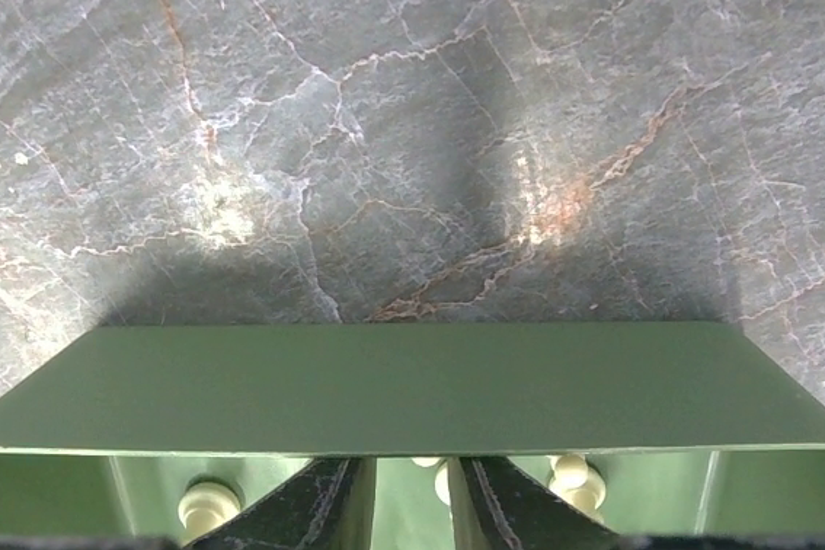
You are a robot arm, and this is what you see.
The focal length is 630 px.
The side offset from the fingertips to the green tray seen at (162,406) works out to 0.049 meters to the left.
